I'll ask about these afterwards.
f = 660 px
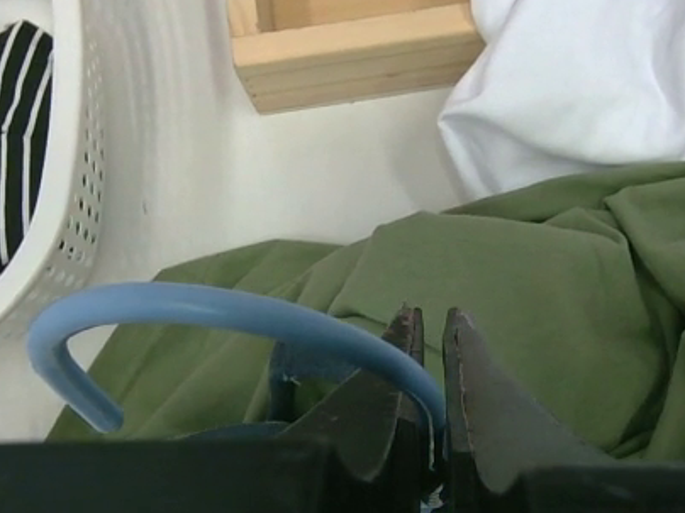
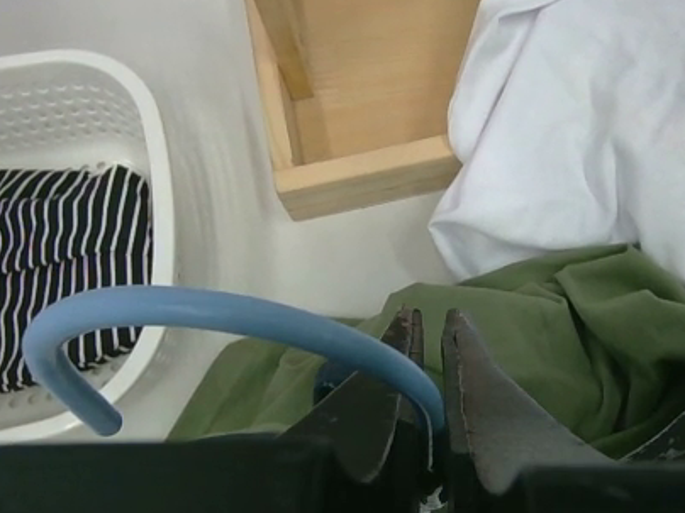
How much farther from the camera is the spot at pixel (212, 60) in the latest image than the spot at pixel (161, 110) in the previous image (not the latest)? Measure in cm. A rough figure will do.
16
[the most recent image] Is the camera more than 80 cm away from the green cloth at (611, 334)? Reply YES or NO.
NO
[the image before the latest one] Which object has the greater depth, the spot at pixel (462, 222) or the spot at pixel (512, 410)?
spot at pixel (462, 222)
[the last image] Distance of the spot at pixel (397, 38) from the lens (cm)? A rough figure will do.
51
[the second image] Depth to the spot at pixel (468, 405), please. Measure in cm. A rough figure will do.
9
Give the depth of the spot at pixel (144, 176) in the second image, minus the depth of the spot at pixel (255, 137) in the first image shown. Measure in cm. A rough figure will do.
13
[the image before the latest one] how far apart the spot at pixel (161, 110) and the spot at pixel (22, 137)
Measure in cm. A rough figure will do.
7
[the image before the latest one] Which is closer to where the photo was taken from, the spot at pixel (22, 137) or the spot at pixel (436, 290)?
spot at pixel (436, 290)
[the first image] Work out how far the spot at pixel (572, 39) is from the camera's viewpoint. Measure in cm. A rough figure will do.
28
